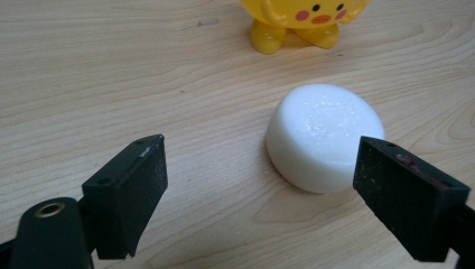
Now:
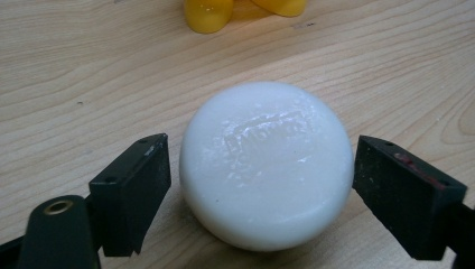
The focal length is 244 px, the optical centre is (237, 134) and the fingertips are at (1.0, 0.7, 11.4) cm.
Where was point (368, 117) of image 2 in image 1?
[383, 121]
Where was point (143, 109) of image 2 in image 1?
[227, 100]
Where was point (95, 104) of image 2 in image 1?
[193, 93]
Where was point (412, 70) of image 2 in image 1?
[415, 92]
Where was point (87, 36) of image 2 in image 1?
[181, 47]
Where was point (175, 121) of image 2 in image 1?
[251, 110]
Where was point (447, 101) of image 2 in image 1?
[440, 115]
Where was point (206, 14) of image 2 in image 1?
[268, 39]
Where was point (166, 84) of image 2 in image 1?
[241, 85]
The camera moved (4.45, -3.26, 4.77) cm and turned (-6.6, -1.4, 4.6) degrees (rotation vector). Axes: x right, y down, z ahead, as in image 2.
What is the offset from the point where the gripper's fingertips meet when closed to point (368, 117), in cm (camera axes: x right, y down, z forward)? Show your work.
Same point in image 1: (383, 121)
Lens distortion: small
With the camera's turn undone = (383, 121) rotated by (6.6, 1.4, -4.6) degrees = (391, 80)
Parallax in y = 80 - 117 = -37 px
Pixels from centre = 80 - 134 = -54 px
Depth = (focal length * move down - pixels from centre * move ahead) / parallax = (244 * (-3.26) - (-54) * 4.77) / (-37) = (-795.44 - (-257.58)) / (-37) = -537.86 / (-37) = 14.5 cm
Right of the camera = (x - centre x) * depth / focal length = (368 - 237) * 14.5 / 244 = 7.8 cm
Down from the camera = (y - centre y) * depth / focal length = (117 - 134) * 14.5 / 244 = -1.0 cm
From the fingertips = (right, down, depth) - fingertips = (7.8, -1.0, 14.5) - (1.0, 0.7, 11.4) = (6.8, -1.7, 3.1) cm
If I closed now, would that point be between the fingertips? no
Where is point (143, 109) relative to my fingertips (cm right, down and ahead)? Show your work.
Same point in image 1: (227, 100)
Lens distortion: small
With the camera's turn undone = (227, 100) rotated by (6.6, 1.4, -4.6) degrees = (229, 72)
Parallax in x = 229 - 143 = 86 px
Pixels from centre = 229 - 237 = -8 px
Depth = (focal length * move right - pixels from centre * move ahead) / parallax = (244 * 4.45 - (-8) * 4.77) / 86 = (1085.8 - (-38.16)) / 86 = 1123.96 / 86 = 13.1 cm
Right of the camera = (x - centre x) * depth / focal length = (143 - 237) * 13.1 / 244 = -5.0 cm
Down from the camera = (y - centre y) * depth / focal length = (109 - 134) * 13.1 / 244 = -1.3 cm
From the fingertips = (right, down, depth) - fingertips = (-5.0, -1.3, 13.1) - (1.0, 0.7, 11.4) = (-6.0, -2.0, 1.7) cm
If I closed now, would that point be between the fingertips? no
